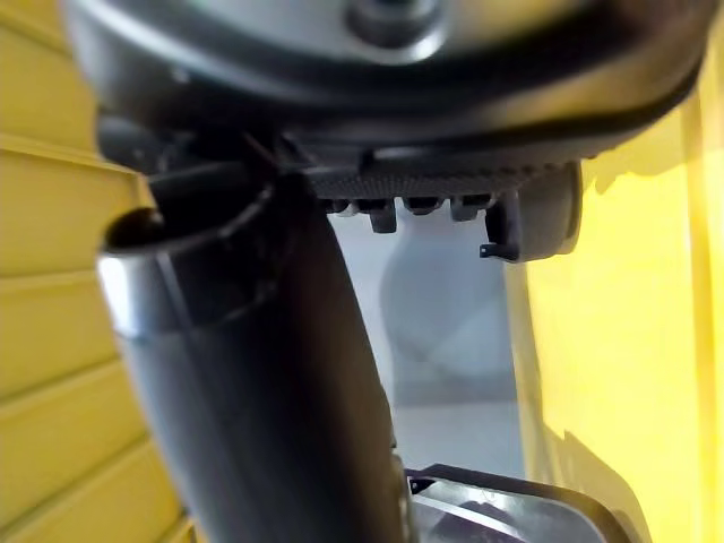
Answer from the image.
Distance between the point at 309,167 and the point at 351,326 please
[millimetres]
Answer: 35 mm.
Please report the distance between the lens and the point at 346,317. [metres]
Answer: 0.075 m.
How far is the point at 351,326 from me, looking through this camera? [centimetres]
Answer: 7.6 cm.
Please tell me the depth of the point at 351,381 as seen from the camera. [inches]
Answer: 2.8 in.
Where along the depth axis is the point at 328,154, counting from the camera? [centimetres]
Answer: 6.4 cm.
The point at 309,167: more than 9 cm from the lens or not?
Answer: No.
